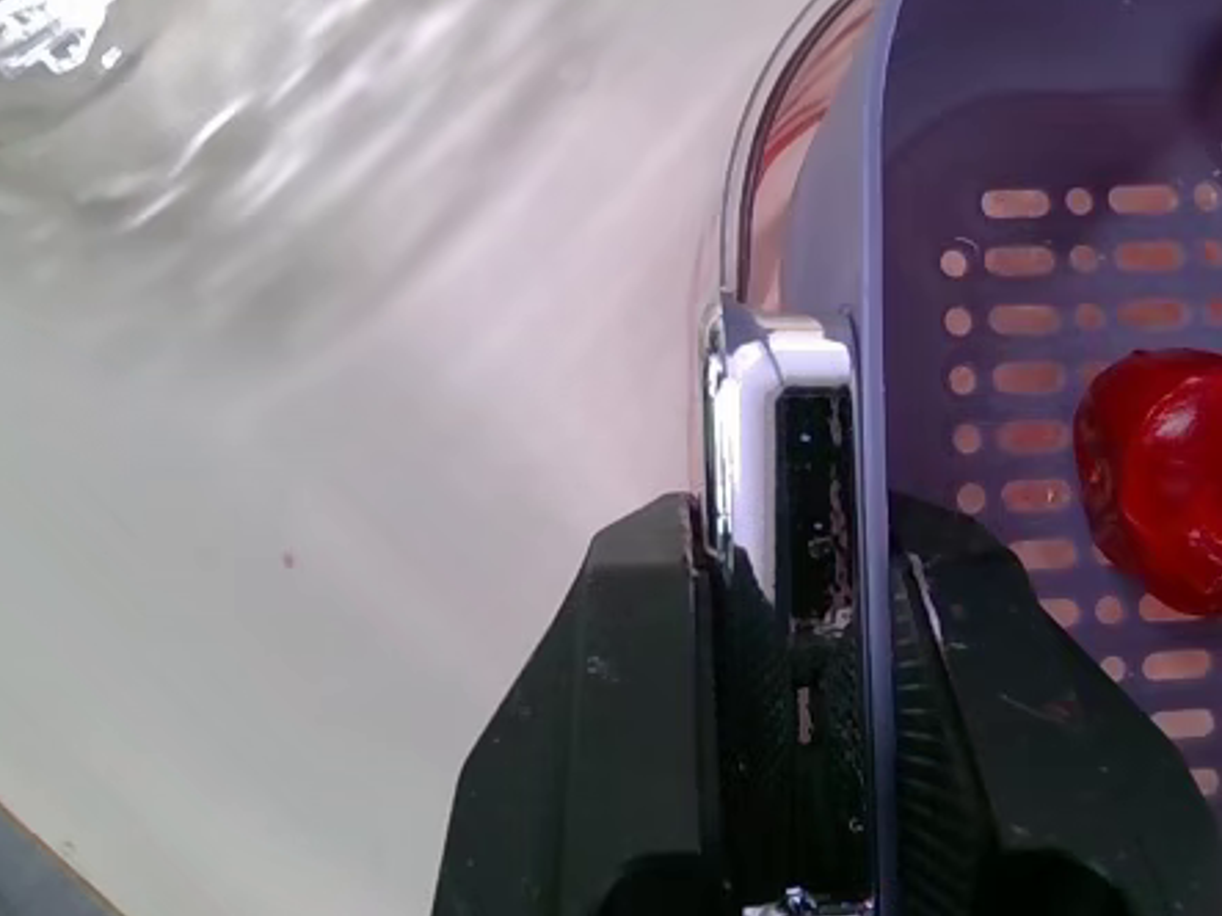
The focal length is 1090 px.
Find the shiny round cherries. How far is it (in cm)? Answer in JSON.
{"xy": [1215, 478], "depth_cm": 12.7}
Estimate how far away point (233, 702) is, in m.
0.188
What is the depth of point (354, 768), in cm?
19.0
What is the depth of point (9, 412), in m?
0.184
